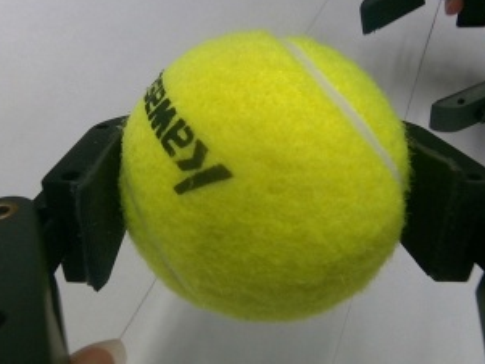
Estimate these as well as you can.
1. need width of the yellow-green tennis ball
Measure in cm. Return JSON.
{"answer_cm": 5.0}
